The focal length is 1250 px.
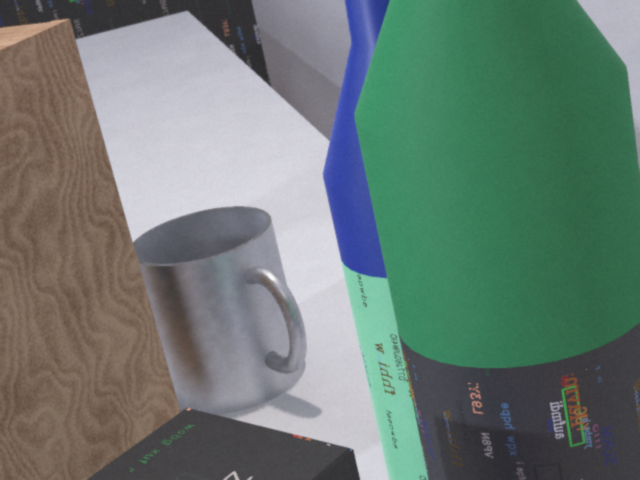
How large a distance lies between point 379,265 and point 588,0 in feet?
1.274

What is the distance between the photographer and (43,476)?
605 mm

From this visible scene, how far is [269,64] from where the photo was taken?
2.068 metres

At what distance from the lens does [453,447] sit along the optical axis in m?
0.417

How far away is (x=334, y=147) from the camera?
0.491m

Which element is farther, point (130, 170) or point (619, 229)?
point (130, 170)

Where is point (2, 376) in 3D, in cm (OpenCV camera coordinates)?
(-14.8, 6.4, 58.1)

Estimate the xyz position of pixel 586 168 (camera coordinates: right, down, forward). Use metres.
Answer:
(0.079, -0.021, 0.372)

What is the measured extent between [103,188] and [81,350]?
3.31 inches

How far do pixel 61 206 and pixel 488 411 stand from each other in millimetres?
292

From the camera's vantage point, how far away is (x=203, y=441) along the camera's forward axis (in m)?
0.362

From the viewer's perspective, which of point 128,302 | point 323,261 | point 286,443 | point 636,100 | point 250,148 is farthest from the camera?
point 250,148

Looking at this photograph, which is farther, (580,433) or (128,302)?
(128,302)

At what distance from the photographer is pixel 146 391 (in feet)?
2.220

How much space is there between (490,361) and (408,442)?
135 millimetres

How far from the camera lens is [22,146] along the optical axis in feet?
1.946

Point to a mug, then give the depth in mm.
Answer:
(223,308), 709 mm

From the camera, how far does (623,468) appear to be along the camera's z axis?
0.409 meters
